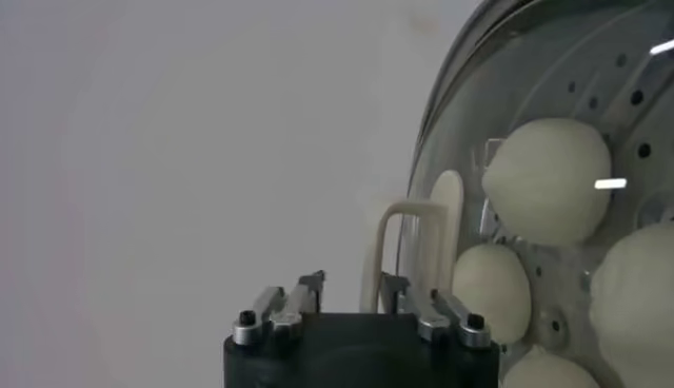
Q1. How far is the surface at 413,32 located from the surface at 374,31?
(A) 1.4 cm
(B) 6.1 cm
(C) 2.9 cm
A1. (B)

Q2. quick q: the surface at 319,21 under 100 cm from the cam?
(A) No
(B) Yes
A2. (B)

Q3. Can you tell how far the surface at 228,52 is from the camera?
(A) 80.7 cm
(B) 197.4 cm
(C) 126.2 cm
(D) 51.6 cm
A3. (D)

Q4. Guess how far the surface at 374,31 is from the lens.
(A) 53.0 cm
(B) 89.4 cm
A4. (A)

